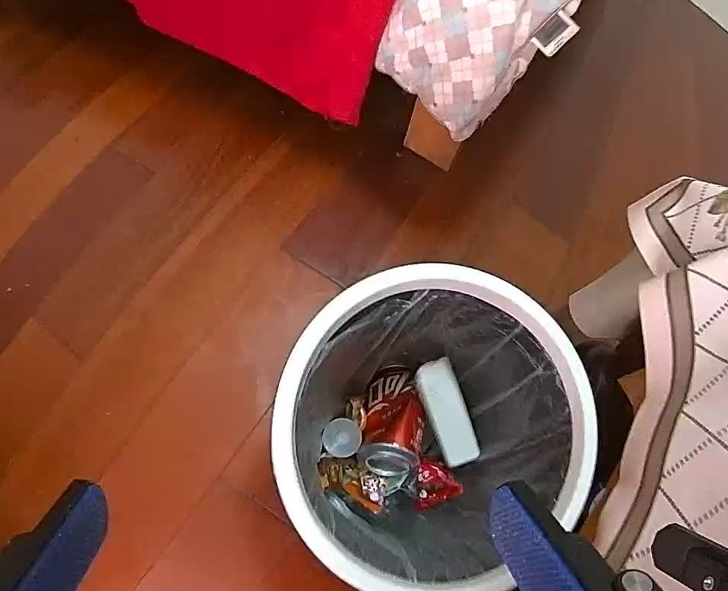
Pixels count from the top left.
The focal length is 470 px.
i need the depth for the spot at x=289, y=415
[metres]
That's 0.285 metres.
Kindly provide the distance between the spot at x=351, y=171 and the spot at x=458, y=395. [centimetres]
~39.5 centimetres
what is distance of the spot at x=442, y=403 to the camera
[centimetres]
It's about 44.3 centimetres away.
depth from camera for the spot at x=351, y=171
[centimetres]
About 69.8 centimetres.
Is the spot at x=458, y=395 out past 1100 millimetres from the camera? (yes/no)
No.
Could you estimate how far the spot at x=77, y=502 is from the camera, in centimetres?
The depth is 8.2 centimetres.
